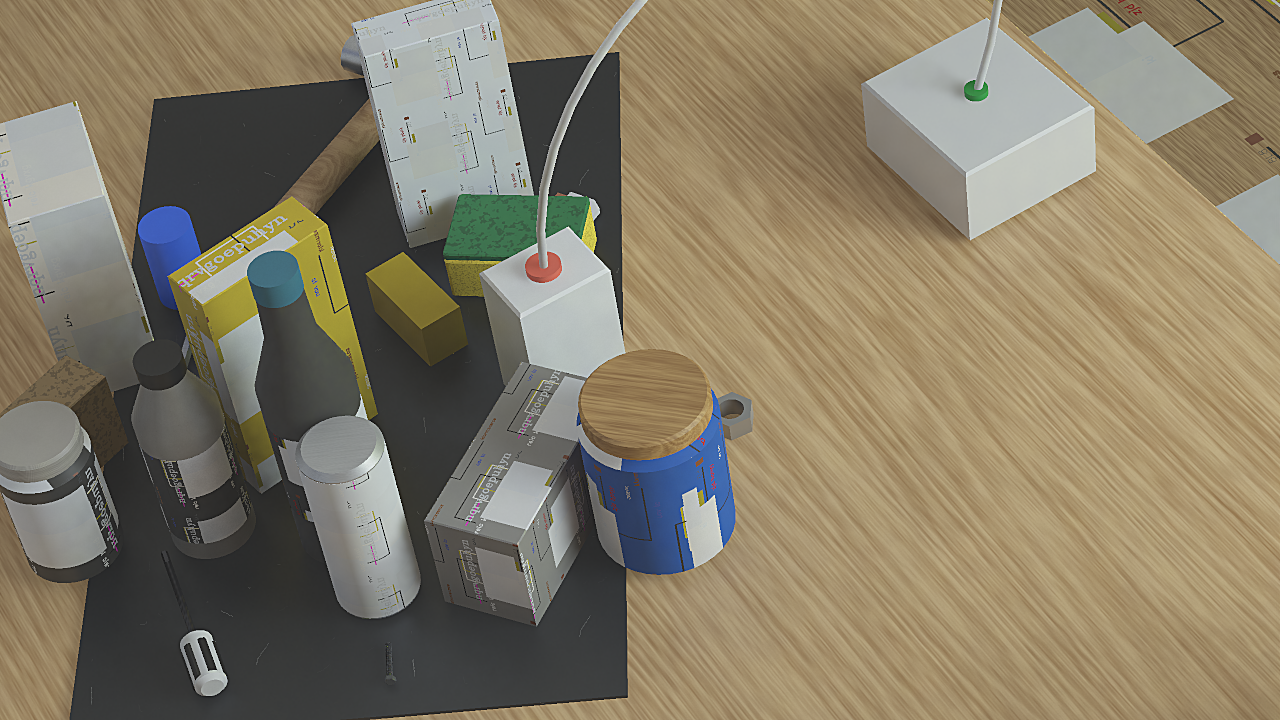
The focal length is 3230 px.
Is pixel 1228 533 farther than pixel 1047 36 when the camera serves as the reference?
No

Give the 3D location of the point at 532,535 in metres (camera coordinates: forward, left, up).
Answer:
(1.912, 0.064, -0.104)

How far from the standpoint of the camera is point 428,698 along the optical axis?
192.3 cm

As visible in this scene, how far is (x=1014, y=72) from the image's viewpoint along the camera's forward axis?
2149 mm

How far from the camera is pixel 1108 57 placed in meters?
3.209

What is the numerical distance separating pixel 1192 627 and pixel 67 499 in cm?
67.9

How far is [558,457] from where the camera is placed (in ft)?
6.359

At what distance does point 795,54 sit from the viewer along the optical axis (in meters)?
2.284

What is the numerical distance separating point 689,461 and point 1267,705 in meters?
0.361

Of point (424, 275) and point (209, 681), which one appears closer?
point (209, 681)

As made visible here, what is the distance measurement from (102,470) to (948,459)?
545mm

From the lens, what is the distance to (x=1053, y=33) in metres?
3.244

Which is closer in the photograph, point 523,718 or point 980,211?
point 523,718

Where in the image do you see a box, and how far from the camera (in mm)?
[71,243], 2035 mm

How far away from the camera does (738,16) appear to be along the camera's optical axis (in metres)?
2.320

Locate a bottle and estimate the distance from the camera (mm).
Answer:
(189, 455), 1952 mm

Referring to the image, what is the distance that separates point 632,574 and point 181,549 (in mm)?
288

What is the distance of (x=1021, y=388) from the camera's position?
2.039m

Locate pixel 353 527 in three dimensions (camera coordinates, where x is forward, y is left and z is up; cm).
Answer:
(190.3, 16.9, -9.9)
